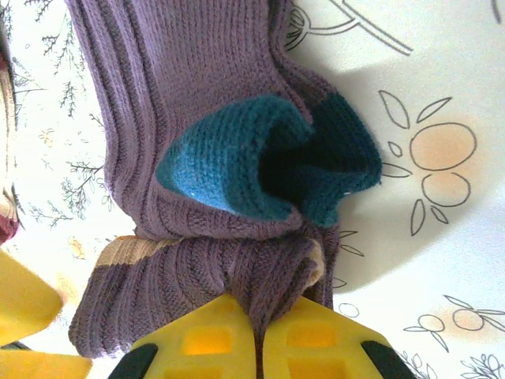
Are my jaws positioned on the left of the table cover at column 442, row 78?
Yes.
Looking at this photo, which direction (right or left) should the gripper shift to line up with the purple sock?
Left.
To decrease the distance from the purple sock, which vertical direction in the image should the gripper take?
Up.
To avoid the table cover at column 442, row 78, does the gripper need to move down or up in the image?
Down.
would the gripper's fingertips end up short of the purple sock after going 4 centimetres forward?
No.
